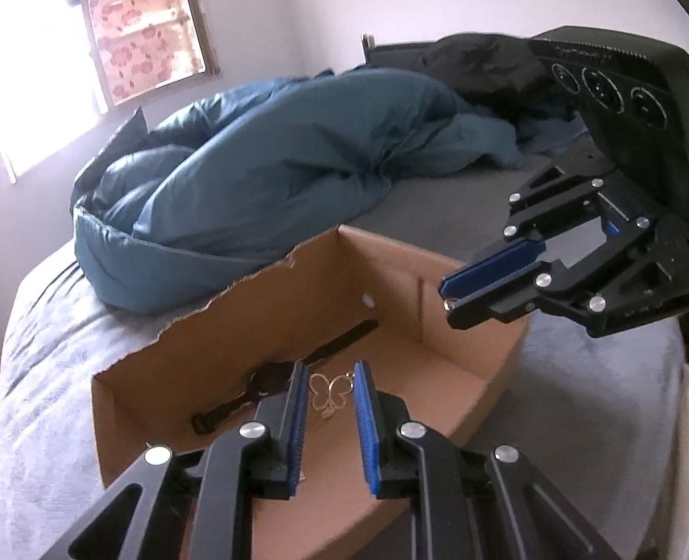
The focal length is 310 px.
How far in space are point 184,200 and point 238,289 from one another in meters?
0.260

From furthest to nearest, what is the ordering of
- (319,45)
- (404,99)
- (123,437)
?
(319,45) → (404,99) → (123,437)

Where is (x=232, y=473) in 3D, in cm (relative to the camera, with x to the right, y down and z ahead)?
(-2.6, 4.5, 5.8)

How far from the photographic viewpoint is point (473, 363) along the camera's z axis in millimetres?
266

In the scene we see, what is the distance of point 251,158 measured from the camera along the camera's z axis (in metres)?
0.449

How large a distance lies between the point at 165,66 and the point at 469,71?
168.4cm

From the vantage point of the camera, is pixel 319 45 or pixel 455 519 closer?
pixel 455 519

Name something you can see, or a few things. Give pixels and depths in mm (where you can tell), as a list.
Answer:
- teal-blue puffy duvet [277,163]: 468 mm
- brown cardboard box [469,351]: 263 mm
- red floral-patterned curtain [147,23]
- grey fuzzy bed cover [591,393]

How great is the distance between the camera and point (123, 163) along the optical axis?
52.7 centimetres

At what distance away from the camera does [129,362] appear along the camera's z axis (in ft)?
0.706

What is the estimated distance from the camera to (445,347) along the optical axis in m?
0.289

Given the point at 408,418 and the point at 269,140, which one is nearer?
the point at 408,418

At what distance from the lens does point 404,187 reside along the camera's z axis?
715mm

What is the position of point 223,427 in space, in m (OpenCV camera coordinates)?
(-0.119, 0.146, 0.263)

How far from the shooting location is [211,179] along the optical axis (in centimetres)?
43.4

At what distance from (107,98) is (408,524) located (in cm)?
209.4

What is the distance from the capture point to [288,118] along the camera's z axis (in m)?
0.462

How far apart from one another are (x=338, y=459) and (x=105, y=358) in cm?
40.6
